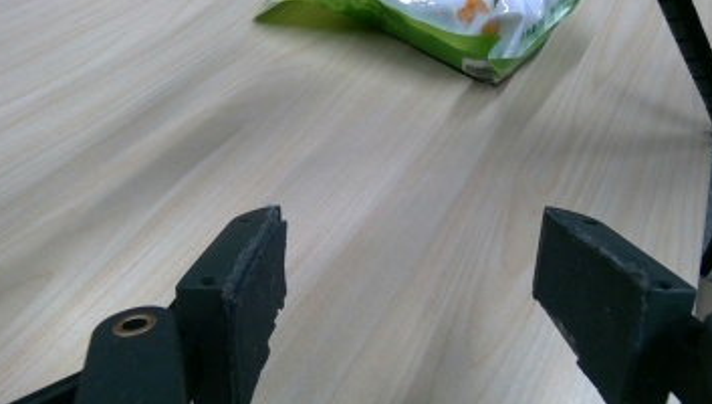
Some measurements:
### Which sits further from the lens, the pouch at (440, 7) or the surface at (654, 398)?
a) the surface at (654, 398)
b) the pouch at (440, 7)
b)

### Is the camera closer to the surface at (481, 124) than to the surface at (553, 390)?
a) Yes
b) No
b)

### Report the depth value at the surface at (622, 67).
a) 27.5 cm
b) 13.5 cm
a)

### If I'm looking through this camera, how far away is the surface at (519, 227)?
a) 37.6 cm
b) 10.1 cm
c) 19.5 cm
c)

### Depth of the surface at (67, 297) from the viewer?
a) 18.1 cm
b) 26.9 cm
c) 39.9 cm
a)

